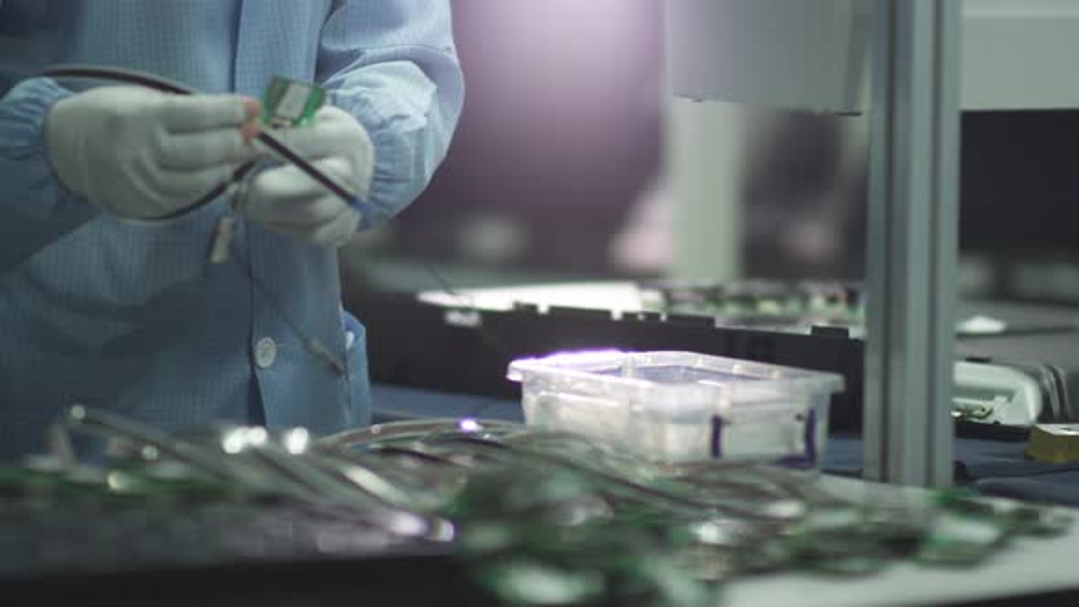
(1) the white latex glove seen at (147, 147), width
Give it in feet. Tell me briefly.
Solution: Something like 0.3 ft.
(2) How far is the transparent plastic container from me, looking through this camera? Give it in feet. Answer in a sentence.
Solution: The depth is 4.9 ft.
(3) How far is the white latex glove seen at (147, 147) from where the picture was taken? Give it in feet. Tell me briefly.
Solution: Estimated at 4.9 ft.
